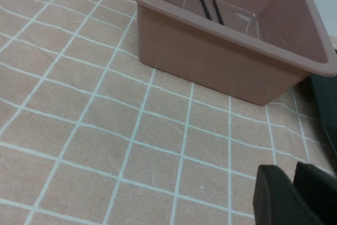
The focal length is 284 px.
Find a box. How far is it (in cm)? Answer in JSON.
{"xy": [213, 57], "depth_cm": 28.5}
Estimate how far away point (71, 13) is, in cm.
33.6
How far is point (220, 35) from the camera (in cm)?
24.8
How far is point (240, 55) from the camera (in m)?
0.274
